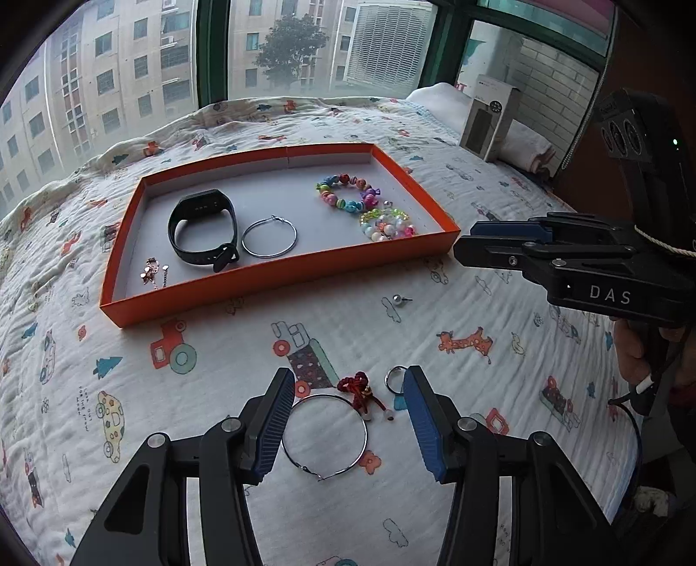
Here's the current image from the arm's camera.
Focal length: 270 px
The cartoon-print quilted bed at 218,370 sits 6.0 inches from the camera.
The distance from the camera to point 347,87 comes out to 19.7 inches.
From the look of it, the shallow orange cardboard tray at 279,272 is 7.0 inches from the camera.
The z-distance from the camera to point 318,424 is 5.6 inches.
From the lens, point 430,324 is about 7.6 inches away.
Point 380,259 lies at roughly 8.3 inches from the camera.
Out of point 379,328 and point 534,262, the one further from the camera is point 379,328.
A straight line from the cartoon-print quilted bed at 218,370 to the shallow orange cardboard tray at 279,272 would be 3.1 inches long.
